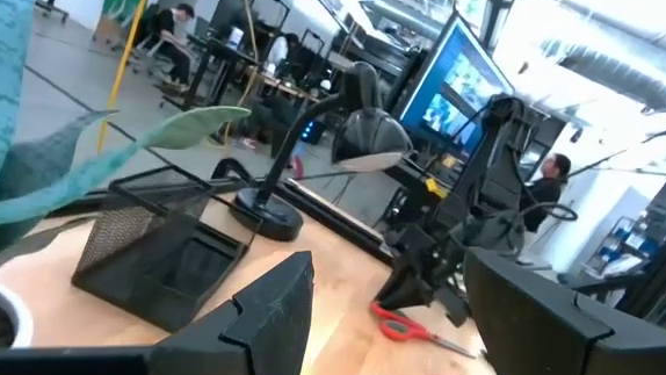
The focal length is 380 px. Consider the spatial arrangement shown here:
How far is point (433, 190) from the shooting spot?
119.7cm

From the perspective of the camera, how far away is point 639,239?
160.60 inches

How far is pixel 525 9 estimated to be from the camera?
4.055 meters

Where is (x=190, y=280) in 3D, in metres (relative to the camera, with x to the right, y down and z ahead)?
(-0.145, 0.095, 0.389)

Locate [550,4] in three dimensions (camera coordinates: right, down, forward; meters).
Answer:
(2.301, -1.938, 3.871)

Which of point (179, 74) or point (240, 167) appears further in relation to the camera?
point (179, 74)

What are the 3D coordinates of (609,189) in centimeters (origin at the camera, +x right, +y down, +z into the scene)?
(326.5, 2.7, 424.2)

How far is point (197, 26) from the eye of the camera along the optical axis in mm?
4600

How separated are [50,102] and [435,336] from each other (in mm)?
3436

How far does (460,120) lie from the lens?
5.119ft

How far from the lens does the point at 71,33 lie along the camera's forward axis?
4.913m

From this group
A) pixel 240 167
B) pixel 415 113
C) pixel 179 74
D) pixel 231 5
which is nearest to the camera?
pixel 240 167

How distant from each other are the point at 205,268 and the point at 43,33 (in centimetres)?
553.1

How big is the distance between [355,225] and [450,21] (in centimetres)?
85.9

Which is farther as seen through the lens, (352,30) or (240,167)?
(352,30)

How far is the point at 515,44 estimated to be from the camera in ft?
14.397

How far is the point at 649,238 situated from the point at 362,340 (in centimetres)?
505.3

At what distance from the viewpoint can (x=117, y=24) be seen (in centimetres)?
533.7

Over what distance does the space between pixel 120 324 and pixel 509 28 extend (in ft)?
16.250

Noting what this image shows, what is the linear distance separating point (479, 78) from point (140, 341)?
1534 millimetres

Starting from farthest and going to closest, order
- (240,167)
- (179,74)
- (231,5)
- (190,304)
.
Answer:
(179,74)
(231,5)
(240,167)
(190,304)

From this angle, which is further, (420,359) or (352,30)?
(352,30)

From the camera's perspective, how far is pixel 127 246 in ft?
1.117
